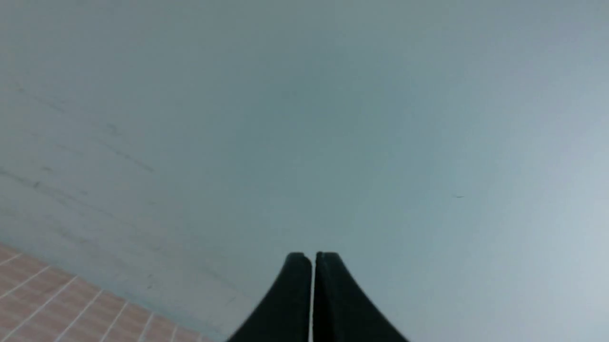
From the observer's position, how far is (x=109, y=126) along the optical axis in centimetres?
68.4

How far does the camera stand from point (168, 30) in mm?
653

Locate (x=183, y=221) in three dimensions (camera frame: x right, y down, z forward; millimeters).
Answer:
(-209, 77, 734)

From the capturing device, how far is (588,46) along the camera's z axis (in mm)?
702

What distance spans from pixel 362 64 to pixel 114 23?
382 mm

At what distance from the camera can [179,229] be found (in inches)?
29.06

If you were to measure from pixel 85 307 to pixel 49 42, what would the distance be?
1.315 feet

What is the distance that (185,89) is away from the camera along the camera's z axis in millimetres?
680

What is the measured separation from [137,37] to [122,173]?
0.216m

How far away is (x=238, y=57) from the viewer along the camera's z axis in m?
0.669

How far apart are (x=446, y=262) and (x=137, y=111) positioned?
1.969 feet

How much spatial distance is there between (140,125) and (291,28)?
28.5 centimetres

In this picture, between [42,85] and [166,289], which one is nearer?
[42,85]

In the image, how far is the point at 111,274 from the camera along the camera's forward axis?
0.741 meters

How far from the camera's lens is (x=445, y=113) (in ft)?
2.362

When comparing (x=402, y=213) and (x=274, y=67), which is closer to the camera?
(x=274, y=67)

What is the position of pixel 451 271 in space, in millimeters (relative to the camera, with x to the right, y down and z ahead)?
(269, 178, 803)

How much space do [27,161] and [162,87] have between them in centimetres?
24.9

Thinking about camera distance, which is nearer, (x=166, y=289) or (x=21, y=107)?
(x=21, y=107)

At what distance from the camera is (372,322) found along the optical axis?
80 mm

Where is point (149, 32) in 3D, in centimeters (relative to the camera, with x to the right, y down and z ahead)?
(-23.7, -21.8, 65.2)
